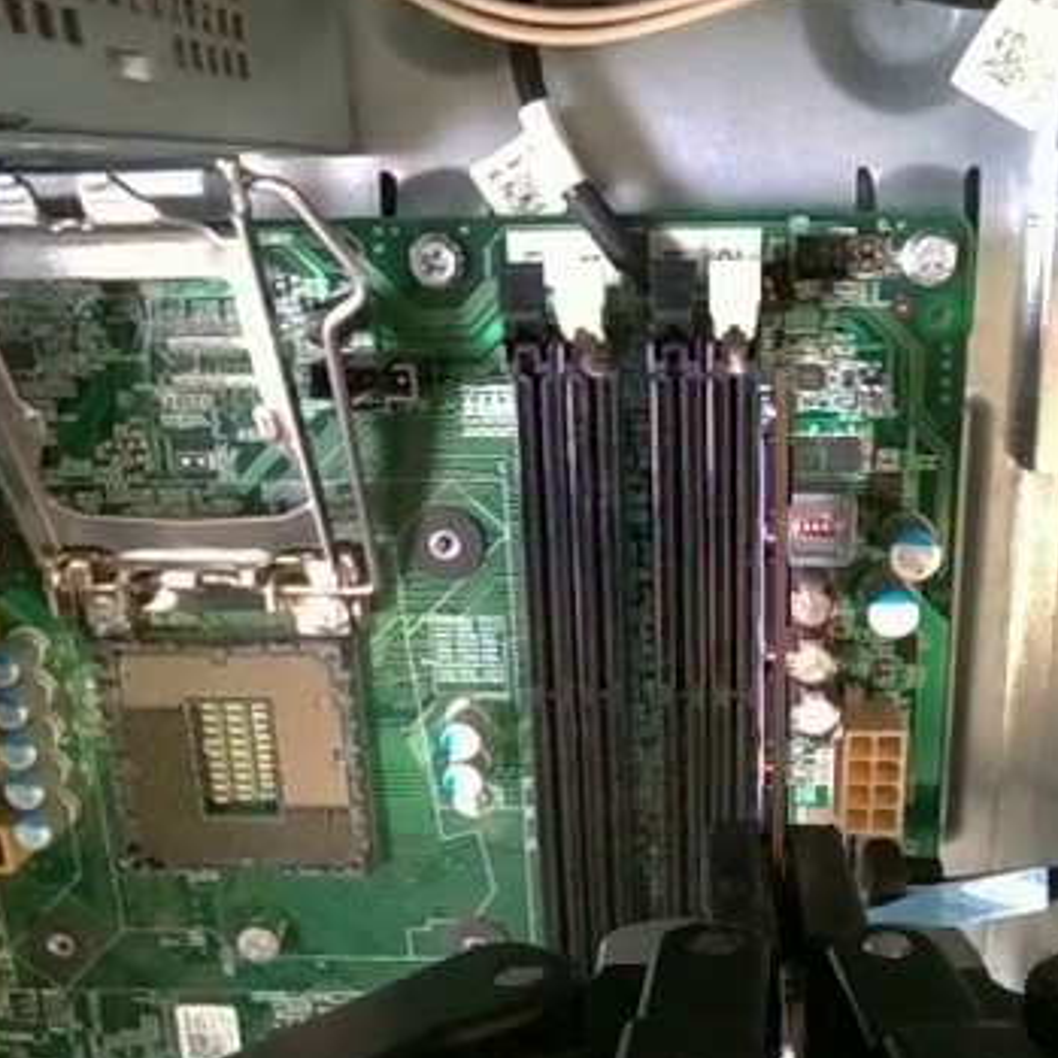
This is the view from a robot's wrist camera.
Jaw opening for the empty CPU socket at (234, 741)? Tell me briefly.

About 4.0 cm.

Find the distance between the empty CPU socket at (234, 741) and the camera. Tell me briefly.

19.8 cm or so.

